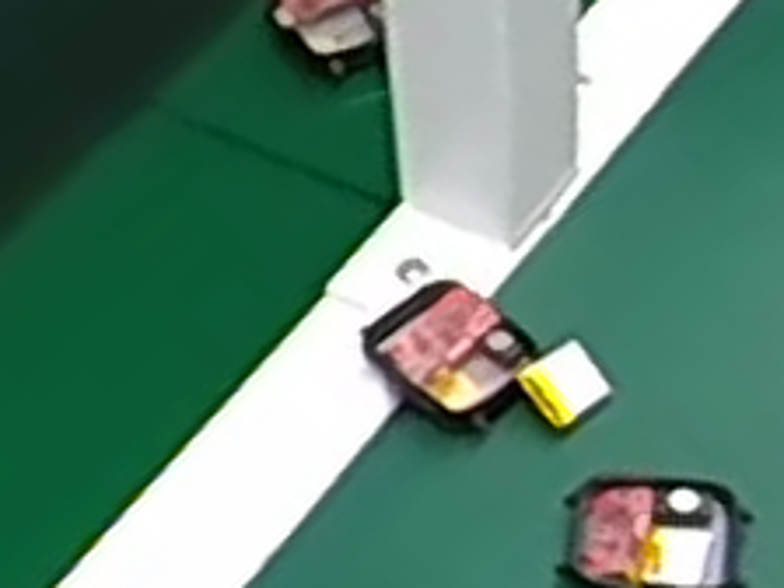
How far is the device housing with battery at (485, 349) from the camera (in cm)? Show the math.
Endpoints: (380, 316), (586, 417)
True size ≈ 6.4 cm
Size in the image = √((586 - 380)² + (417 - 316)²) = 229 px
Focal length ≈ 2160 px
Depth = focal length · true size / size in the image = 2160 · 6.4 / 229 = 60.4 cm
